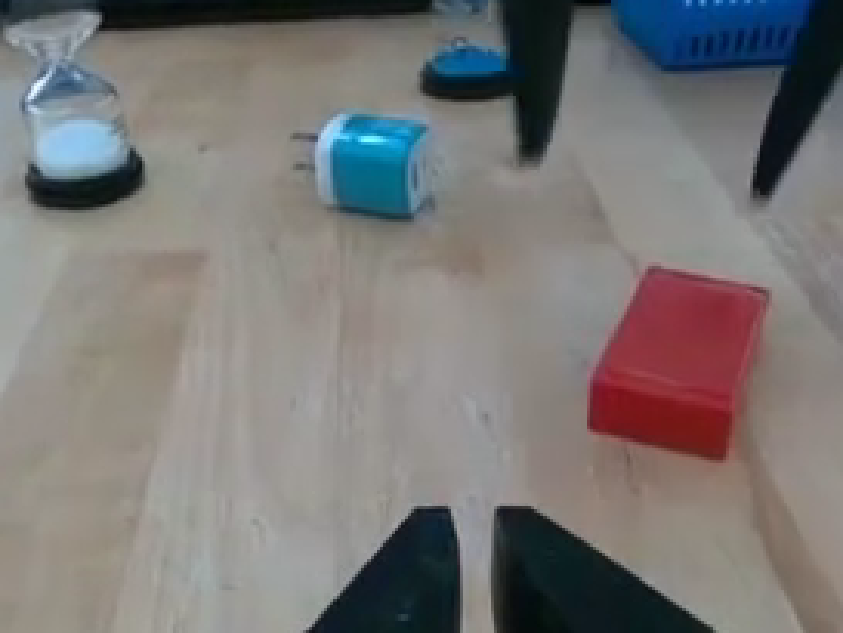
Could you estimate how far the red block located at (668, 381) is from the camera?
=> 24.0 centimeters
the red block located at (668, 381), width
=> 3.3 centimeters
